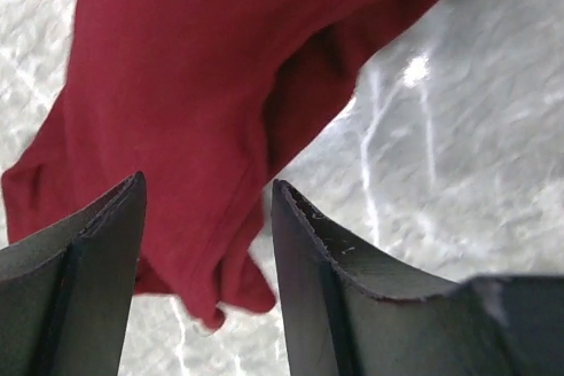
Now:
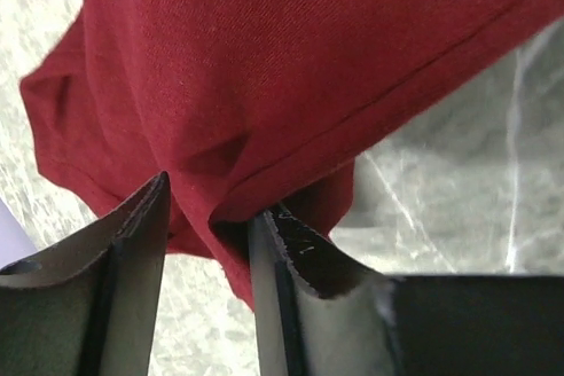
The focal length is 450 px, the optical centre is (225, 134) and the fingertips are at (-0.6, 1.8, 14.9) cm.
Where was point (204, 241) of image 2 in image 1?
[166, 279]
